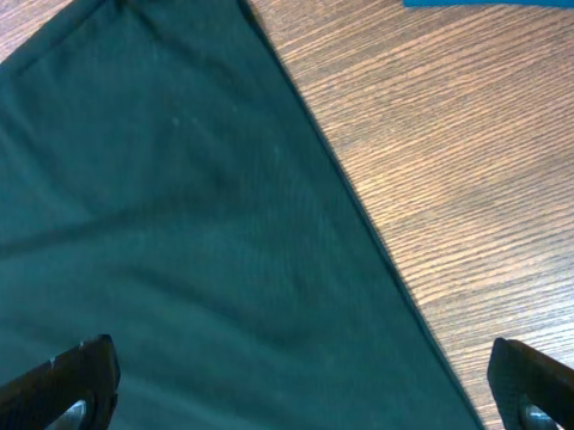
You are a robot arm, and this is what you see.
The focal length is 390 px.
Estimate the camera's range to the spot at [289, 62].
approx. 22.4 centimetres
Looking at this photo, is the spot at [376, 136] or the spot at [78, 186] farther from where the picture was taken?
the spot at [78, 186]
Report the depth value at the spot at [367, 134].
approx. 21.6 centimetres
